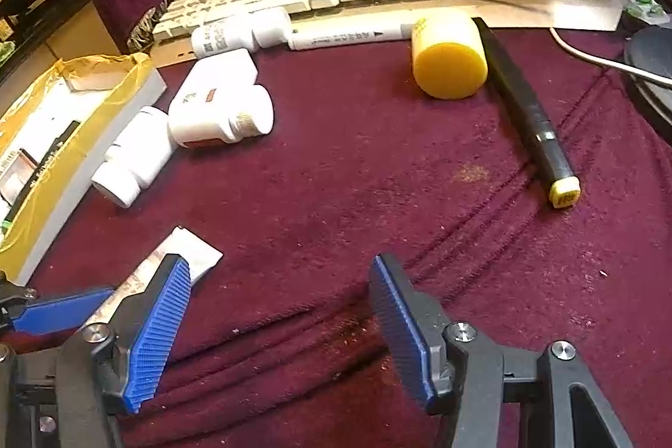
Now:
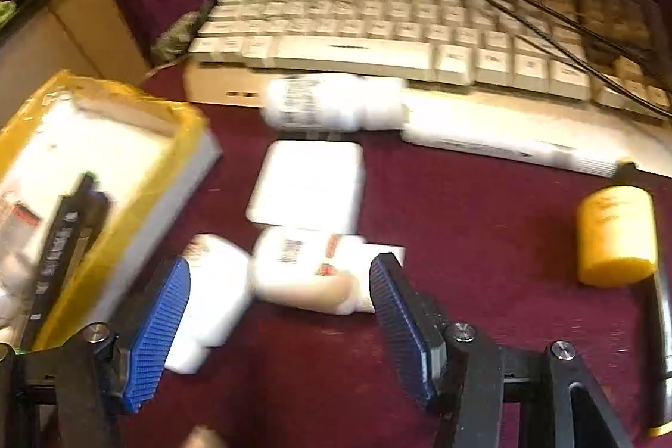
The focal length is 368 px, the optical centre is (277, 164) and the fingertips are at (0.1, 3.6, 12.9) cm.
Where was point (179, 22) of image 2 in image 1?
[144, 17]
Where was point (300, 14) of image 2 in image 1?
out of view
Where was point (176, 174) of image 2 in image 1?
[133, 94]
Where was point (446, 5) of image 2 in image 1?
out of view
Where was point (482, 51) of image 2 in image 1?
out of view
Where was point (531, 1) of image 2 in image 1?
out of view
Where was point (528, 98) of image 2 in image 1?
[386, 3]
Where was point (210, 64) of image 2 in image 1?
[166, 40]
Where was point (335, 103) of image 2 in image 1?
[236, 32]
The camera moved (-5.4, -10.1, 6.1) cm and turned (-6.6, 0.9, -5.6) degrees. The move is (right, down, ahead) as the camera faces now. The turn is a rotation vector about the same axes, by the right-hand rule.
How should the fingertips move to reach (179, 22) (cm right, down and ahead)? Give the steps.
Match in image 1: (144, 17)
Lens distortion: too large to triangulate
Estimated depth ≈ 28.8 cm
Right of the camera ≈ -8.3 cm
Down from the camera ≈ -12.1 cm
From the fingertips = (right, down, depth) − fingertips = (-8.3, -12.1, 28.8) − (0.1, 3.6, 12.9) = (-8.4, -15.7, 15.9) cm
Would closing now pinch that exact spot? no
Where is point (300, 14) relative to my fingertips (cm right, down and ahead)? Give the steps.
Match in image 1: out of view, so can't triangulate
Estimated depth ≈ 24.9 cm
Right of the camera ≈ 1.6 cm
Down from the camera ≈ -10.8 cm
From the fingertips = (right, down, depth) − fingertips = (1.6, -10.8, 24.9) − (0.1, 3.6, 12.9) = (1.5, -14.4, 12.0) cm
Would closing now pinch that exact spot? no
